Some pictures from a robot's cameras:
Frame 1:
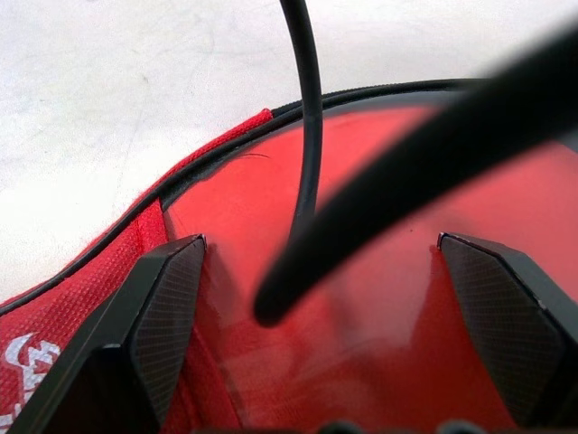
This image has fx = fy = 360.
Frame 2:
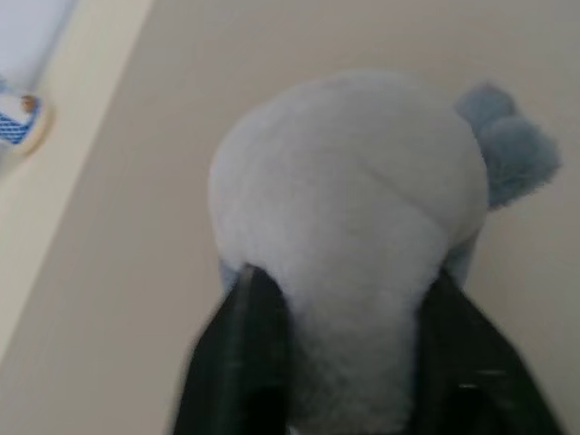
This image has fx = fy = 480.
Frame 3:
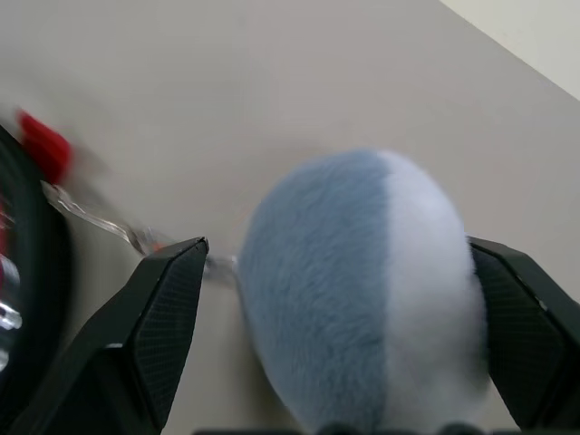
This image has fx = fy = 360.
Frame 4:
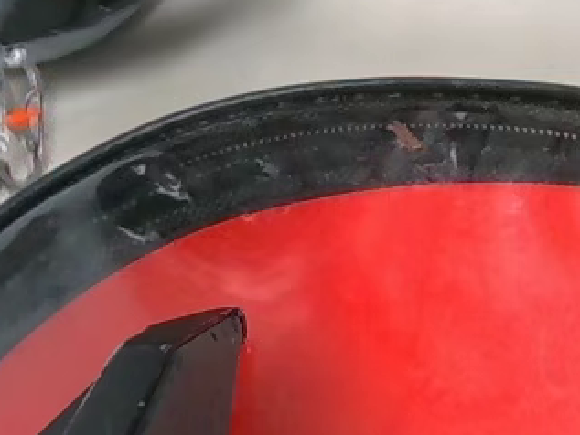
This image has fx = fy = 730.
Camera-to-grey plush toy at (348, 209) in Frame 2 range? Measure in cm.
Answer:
The camera is separated from the grey plush toy at (348, 209) in Frame 2 by 7.6 cm.
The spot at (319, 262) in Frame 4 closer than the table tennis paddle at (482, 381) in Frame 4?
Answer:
Nope
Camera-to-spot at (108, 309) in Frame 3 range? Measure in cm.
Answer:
The spot at (108, 309) in Frame 3 appears at a camera distance of 6.5 cm.
